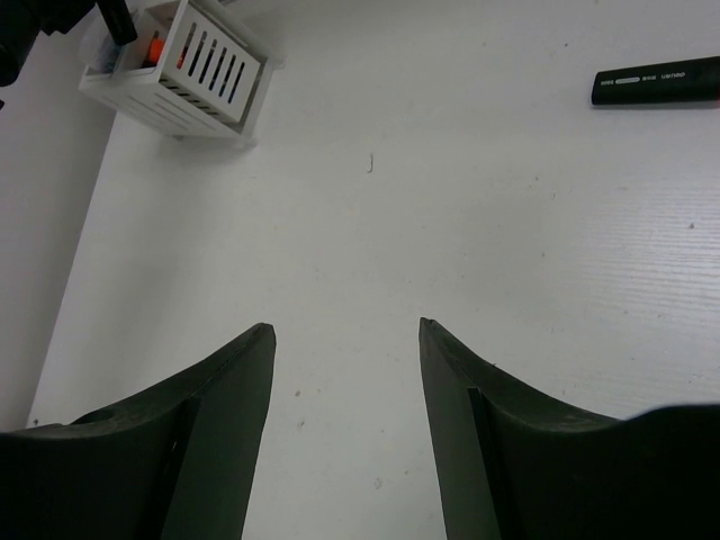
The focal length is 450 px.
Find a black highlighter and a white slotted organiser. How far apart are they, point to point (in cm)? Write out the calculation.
Black highlighter: pixel (691, 79), depth ≈ 27.2 cm
White slotted organiser: pixel (206, 87), depth ≈ 45.9 cm
Offset in the image plane ≈ 37.3 cm
Depth offset = 45.9 - 27.2 = 18.7 cm
Total distance = √(offset in the image plane² + depth offset²) = √(37.3² + 18.7²) = 41.7 cm
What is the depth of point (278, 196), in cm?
48.1
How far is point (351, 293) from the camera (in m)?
0.399
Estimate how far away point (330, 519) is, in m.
0.360
